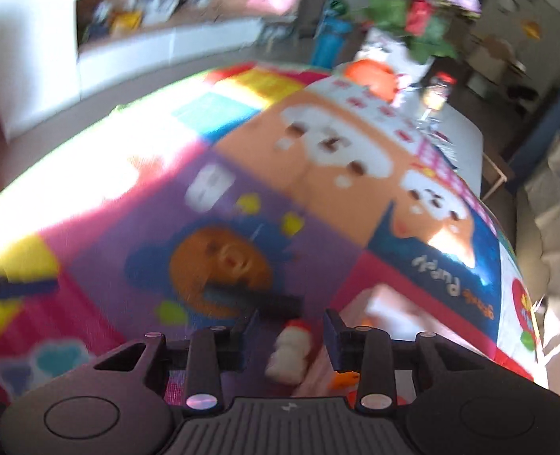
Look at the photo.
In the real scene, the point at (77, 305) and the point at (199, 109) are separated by 268 mm, point to point.
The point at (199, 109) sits 346 mm from the camera.
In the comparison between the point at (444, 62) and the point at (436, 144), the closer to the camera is the point at (436, 144).
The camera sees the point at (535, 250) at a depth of 894 mm.
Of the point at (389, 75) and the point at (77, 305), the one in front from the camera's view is the point at (77, 305).
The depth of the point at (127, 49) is 1164 mm.
